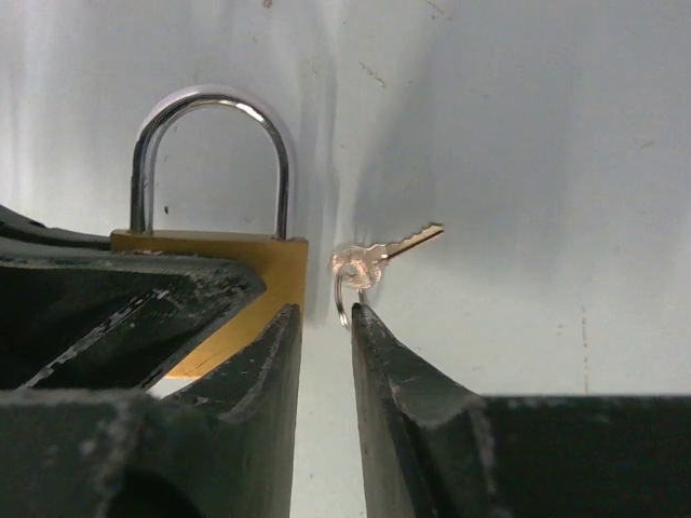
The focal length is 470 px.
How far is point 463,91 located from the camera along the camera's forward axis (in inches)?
5.88

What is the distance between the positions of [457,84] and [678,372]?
0.105 m

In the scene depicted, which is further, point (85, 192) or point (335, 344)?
point (85, 192)

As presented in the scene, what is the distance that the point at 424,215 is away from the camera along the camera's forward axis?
160 mm

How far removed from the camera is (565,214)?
5.48 inches

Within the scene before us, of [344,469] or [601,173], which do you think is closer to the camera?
[601,173]

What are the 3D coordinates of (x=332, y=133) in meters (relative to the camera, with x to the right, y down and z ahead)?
(-0.005, -0.047, 0.174)

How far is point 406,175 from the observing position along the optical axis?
0.162m

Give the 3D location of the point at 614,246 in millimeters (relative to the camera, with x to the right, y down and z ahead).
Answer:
(76, -4, 134)

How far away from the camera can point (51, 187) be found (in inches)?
10.57

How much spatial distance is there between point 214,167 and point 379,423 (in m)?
0.158

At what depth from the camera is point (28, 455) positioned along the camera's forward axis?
3.1 cm

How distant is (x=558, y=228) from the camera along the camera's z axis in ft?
0.461

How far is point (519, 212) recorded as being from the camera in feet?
0.476

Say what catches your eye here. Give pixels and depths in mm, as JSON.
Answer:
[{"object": "padlock", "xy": [282, 264], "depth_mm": 162}, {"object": "small key", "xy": [388, 254], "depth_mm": 168}]

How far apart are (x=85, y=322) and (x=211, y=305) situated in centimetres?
3.7

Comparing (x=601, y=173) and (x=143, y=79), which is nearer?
(x=601, y=173)

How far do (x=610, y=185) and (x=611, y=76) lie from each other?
3.0 cm
